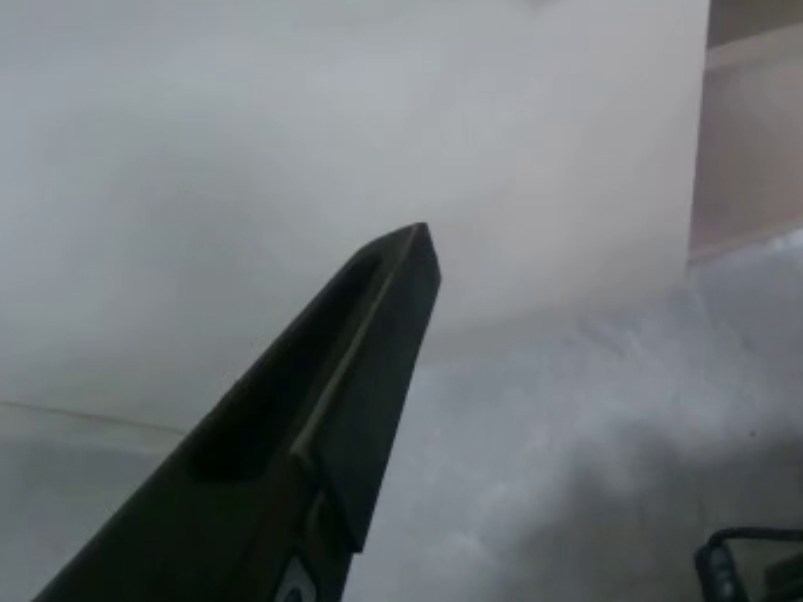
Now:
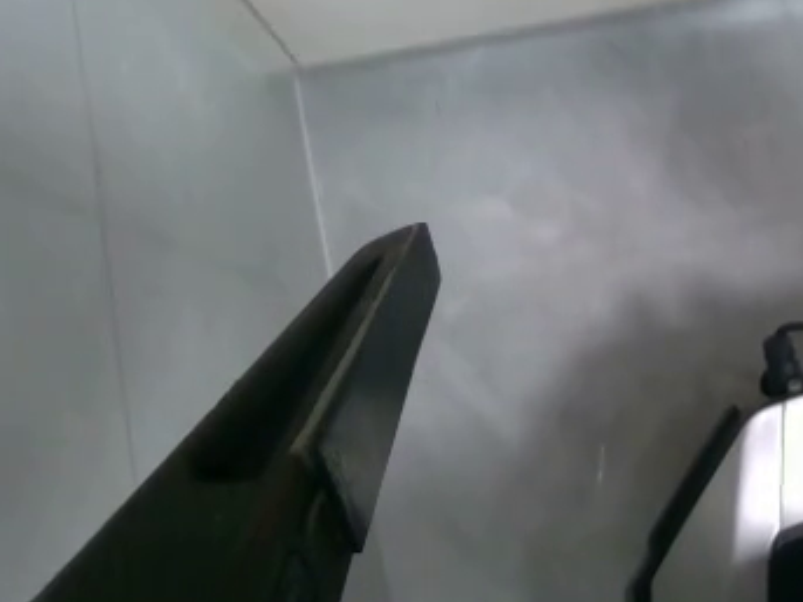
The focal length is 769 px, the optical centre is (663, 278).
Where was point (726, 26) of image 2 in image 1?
[713, 290]
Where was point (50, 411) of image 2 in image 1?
out of view
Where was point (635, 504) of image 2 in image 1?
out of view
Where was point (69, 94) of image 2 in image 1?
out of view
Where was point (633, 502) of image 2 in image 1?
out of view
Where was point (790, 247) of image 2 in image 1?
out of view
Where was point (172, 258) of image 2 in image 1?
out of view
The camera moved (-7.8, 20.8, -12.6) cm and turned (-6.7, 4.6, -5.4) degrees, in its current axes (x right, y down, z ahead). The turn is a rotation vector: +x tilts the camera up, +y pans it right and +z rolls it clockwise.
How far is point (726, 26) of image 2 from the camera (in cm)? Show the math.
Match in image 1: (713, 290)
Lens distortion: small
Without the rotation = (713, 290) rotated by (6.7, -4.6, 5.4) degrees = (654, 202)
Parallax in y = 202 - 26 = 176 px
Pixels from centre = 202 - 278 = -76 px
Depth = (focal length * move down - pixels from centre * move ahead) / parallax = (769 * 20.8 - (-76) * (-12.6)) / 176 = (15995.2 - 957.6) / 176 = 15037.6 / 176 = 85.4 cm
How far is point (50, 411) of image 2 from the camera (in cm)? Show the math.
Match in image 1: out of view, so can't triangulate
Depth by eye: about 31.2 cm
